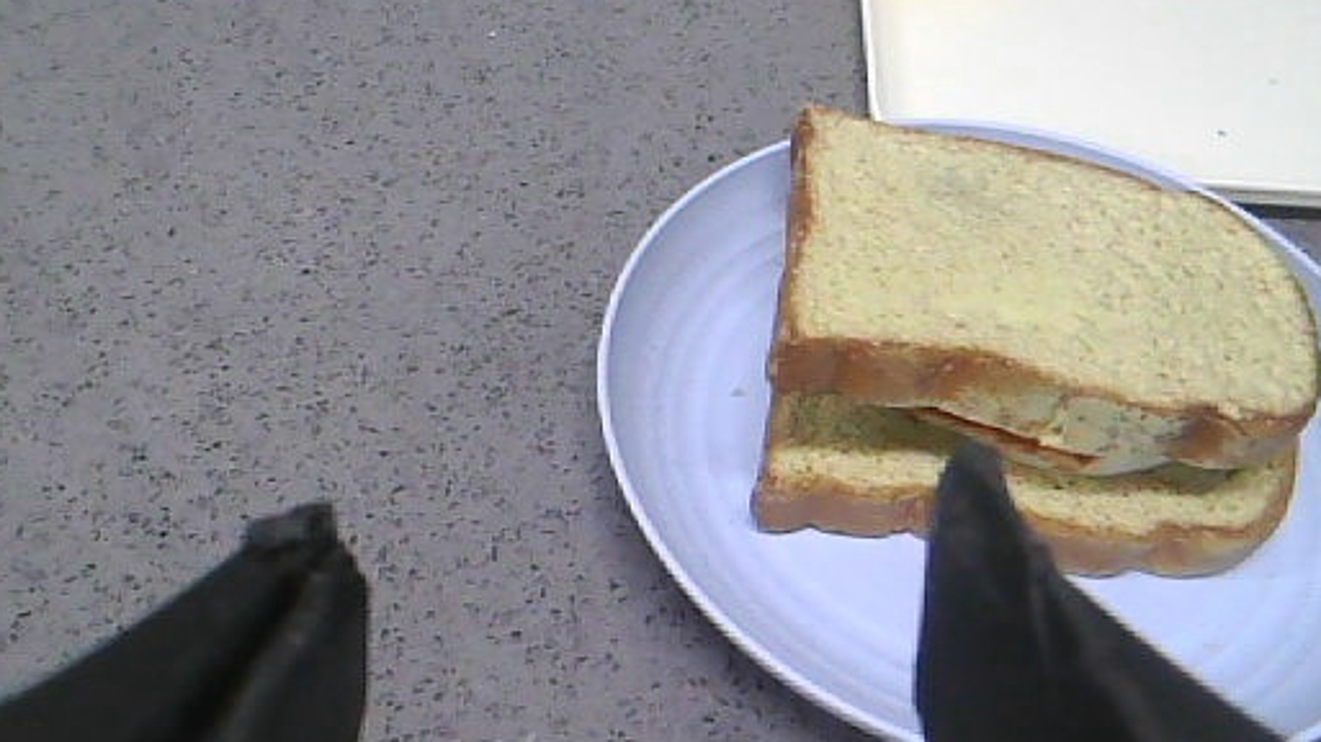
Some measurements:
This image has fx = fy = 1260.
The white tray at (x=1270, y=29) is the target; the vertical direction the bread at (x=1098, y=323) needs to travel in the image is up.
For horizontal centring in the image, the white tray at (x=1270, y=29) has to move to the left.
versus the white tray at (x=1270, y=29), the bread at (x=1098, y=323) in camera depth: closer
